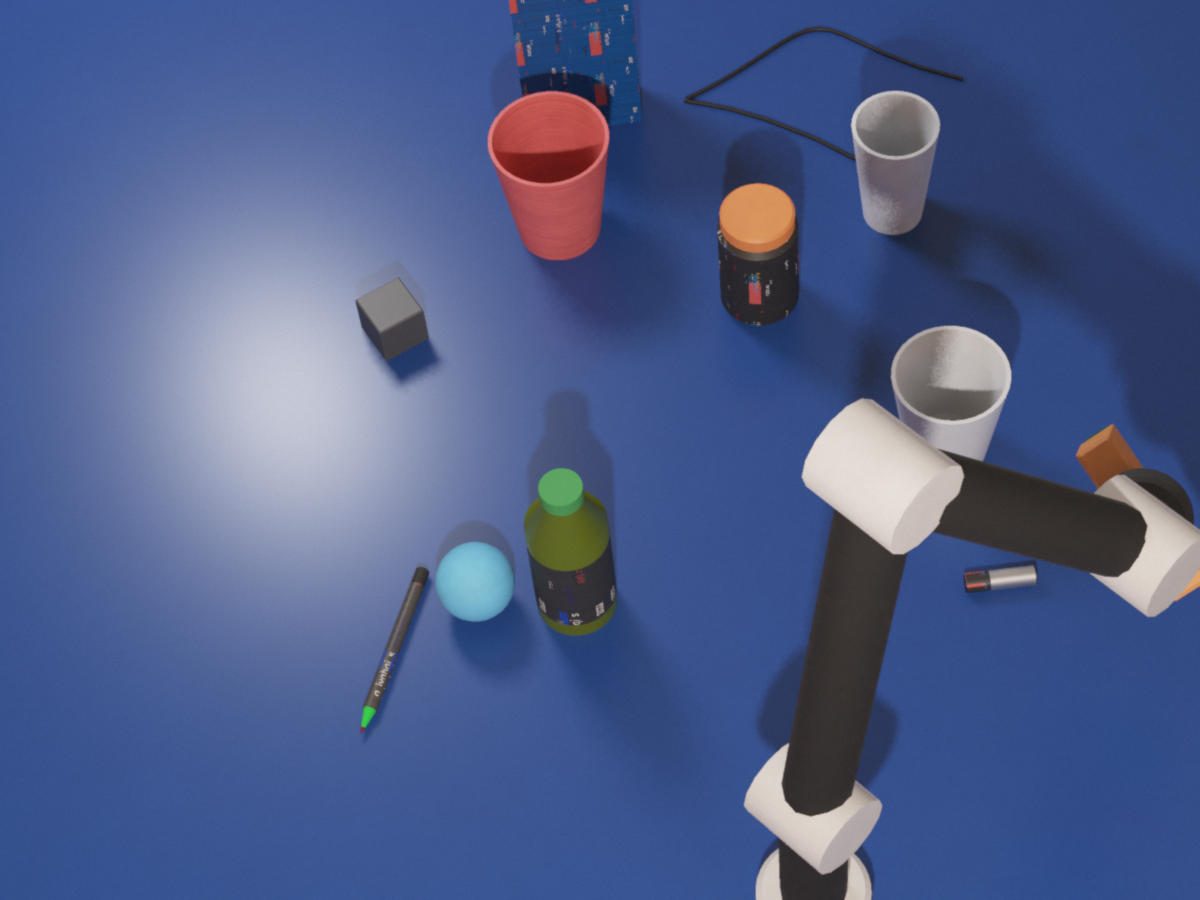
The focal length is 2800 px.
estimated depth of the bottle at (570, 555) (m) = 1.91
3D dist the bottle at (570, 555) to the jar at (758, 254) (m) = 0.30
camera range to the jar at (758, 254) (m) = 2.06
viewer distance to the spot at (1090, 293) (m) = 2.13
the cup at (951, 388) z distance from camera (m) = 2.06
the spot at (510, 828) z-depth (m) = 1.92
